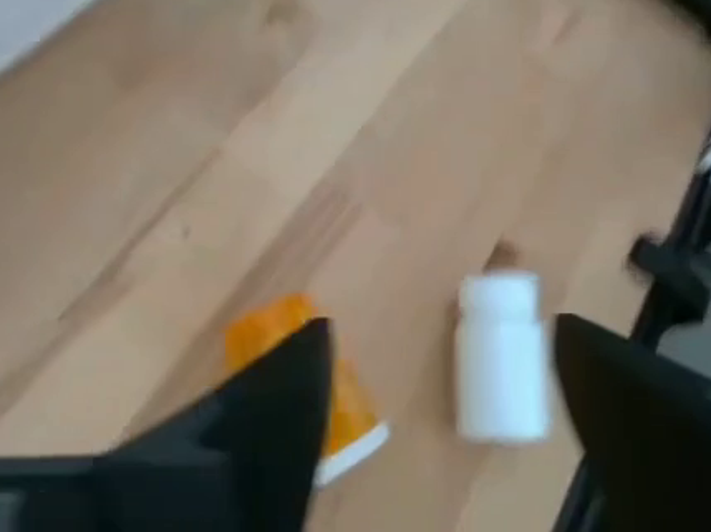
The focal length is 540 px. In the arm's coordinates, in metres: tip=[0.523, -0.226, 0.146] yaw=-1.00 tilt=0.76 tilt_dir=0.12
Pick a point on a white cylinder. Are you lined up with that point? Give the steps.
White cylinder: at (499, 355)
Where the gripper would land if lowered vertically: (291, 379)
Gap right in the image ~ 0.088 m
Gap up in the image ~ 0.010 m
Image right, in the arm's axes = (cos(yaw), sin(yaw)) = (cos(-1.00), sin(-1.00)) = (0.540, -0.841)
Image up, in the arm's axes = (-sin(yaw), cos(yaw)) = (0.841, 0.540)
Move = gap right * image right + gap up * image up = 0.088 * (0.540, -0.841) + 0.010 * (0.841, 0.540) = (0.056, -0.069) m
Goal = tip + move = (0.523, -0.226) + (0.056, -0.069) = (0.579, -0.295) m
Distance to move = sqrt(0.056**2 + (-0.069)**2) = 0.089 m
Lined up (within 0.02 m)? 0.089 >= 0.02, so no
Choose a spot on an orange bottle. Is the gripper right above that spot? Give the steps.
Orange bottle: at (267, 327)
Where the gripper would land if lowered vertically: (291, 379)
Gap right in the image ~ -0.016 m
Gap up in the image ~ 0.018 m
Image right, in the arm's axes = (cos(yaw), sin(yaw)) = (cos(-1.00), sin(-1.00)) = (0.540, -0.841)
Image up, in the arm's axes = (-sin(yaw), cos(yaw)) = (0.841, 0.540)
Move = gap right * image right + gap up * image up = -0.016 * (0.540, -0.841) + 0.018 * (0.841, 0.540) = (0.006, 0.023) m
Goal = tip + move = (0.523, -0.226) + (0.006, 0.023) = (0.529, -0.203) m
Distance to move = sqrt(0.006**2 + 0.023**2) = 0.024 m
Lined up (within 0.02 m)? 0.024 >= 0.02, so no
